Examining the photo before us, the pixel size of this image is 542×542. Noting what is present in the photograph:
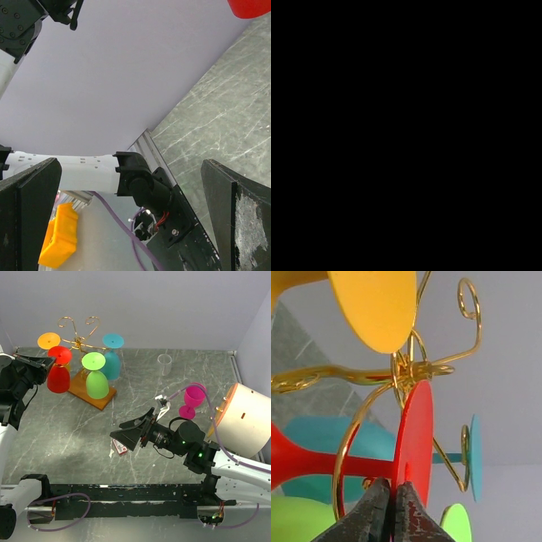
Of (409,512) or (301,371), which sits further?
(301,371)

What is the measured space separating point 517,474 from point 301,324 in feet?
2.03

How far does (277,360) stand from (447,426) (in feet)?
1.35

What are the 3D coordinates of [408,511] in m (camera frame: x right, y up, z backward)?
(0.000, -0.028, -0.107)

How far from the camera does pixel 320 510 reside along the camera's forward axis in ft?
0.91

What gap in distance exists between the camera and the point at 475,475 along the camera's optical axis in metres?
0.34

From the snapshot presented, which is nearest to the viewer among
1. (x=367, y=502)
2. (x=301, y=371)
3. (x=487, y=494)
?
(x=367, y=502)

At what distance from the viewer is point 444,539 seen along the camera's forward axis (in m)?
0.09

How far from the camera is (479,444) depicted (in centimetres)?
35.0

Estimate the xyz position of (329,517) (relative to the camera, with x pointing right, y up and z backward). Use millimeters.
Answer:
(-52, -75, -274)

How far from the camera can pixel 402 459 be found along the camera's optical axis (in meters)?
0.15

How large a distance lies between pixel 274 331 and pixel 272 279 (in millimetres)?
458

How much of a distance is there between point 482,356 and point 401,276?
0.53 meters

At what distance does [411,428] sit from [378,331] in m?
0.04

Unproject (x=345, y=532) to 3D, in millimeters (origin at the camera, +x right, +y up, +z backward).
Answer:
(-14, -29, -92)

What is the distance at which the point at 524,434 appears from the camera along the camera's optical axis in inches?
34.88

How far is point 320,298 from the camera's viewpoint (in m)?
0.64

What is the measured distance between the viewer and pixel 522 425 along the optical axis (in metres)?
0.85

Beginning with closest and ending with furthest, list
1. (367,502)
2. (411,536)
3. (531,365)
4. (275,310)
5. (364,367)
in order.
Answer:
(411,536) → (367,502) → (275,310) → (531,365) → (364,367)

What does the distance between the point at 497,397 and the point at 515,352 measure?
0.421ft

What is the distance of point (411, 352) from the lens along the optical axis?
262 mm

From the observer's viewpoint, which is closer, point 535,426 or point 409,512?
point 409,512
